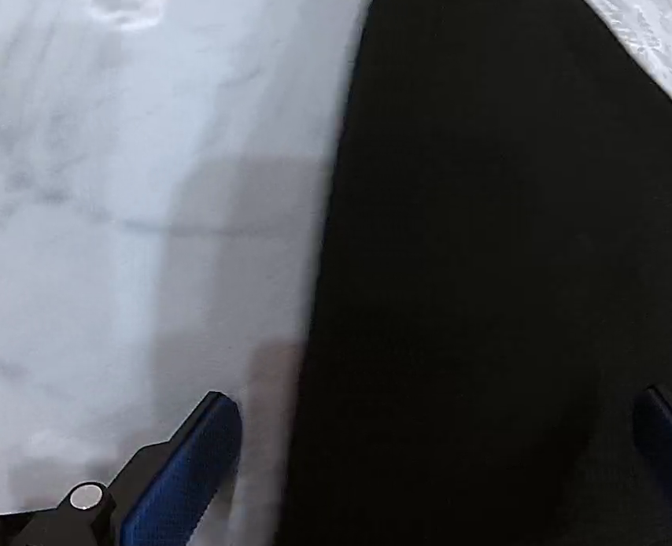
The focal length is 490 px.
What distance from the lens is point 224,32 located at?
0.152 metres

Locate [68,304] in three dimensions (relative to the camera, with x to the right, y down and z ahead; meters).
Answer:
(-0.069, 0.008, 0.110)

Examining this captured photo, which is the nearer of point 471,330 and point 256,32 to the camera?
point 471,330

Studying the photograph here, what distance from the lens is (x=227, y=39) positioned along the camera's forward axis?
0.151 metres

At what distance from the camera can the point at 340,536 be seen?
115 mm

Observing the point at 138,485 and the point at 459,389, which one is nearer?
the point at 138,485

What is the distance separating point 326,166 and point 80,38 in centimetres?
9.5

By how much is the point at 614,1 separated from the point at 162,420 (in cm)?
45.2

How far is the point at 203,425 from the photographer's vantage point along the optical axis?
10.0 centimetres

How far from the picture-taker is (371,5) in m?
0.181

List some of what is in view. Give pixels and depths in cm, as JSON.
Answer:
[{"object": "butterfly-print bedspread", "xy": [41, 92], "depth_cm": 11.9}]

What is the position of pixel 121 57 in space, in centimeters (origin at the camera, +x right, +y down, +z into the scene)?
(-7.1, -6.6, 13.3)

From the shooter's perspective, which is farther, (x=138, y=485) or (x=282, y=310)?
(x=282, y=310)

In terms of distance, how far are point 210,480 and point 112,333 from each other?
43 millimetres

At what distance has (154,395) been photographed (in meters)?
0.113

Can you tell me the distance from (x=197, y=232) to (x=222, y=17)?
8.1 cm

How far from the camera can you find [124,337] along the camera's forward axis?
0.374ft

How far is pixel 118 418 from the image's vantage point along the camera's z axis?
0.352 feet
